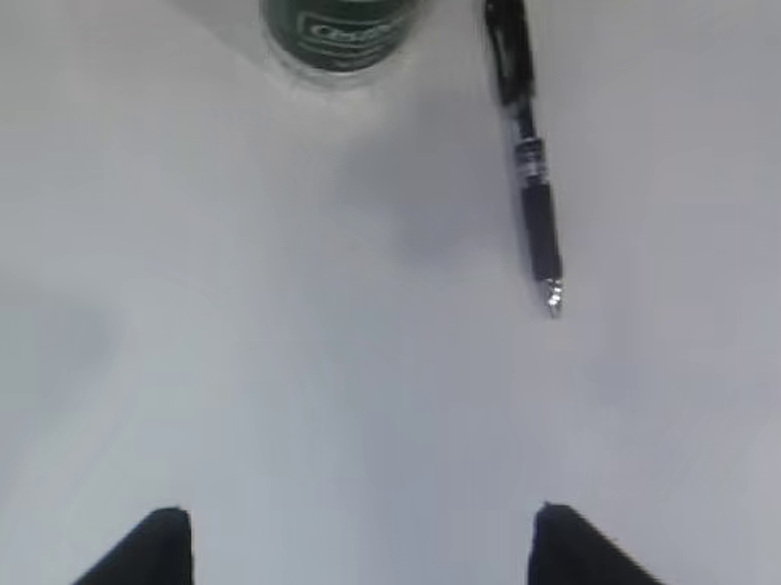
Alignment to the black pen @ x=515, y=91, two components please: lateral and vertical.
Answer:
I'd say 6.4 cm to the right and 5.9 cm up.
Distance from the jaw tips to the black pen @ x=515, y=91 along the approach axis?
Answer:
23.3 cm along the approach axis.
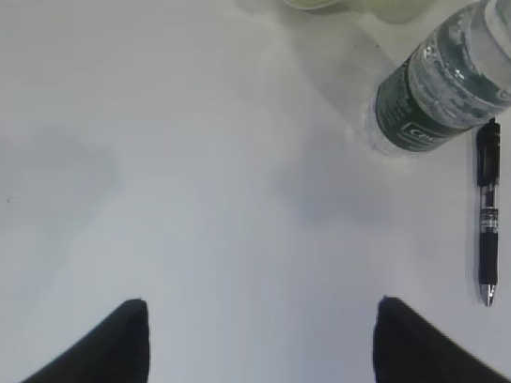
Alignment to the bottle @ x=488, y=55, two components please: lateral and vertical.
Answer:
I'd say 10.9 cm to the right and 6.2 cm up.
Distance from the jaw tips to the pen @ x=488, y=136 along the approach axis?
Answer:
25.0 cm along the approach axis.
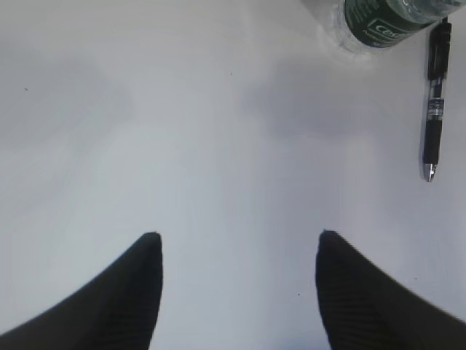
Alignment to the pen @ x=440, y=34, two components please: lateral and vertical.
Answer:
I'd say 17.7 cm to the right and 6.5 cm up.
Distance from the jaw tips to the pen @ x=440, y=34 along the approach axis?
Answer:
23.3 cm along the approach axis.
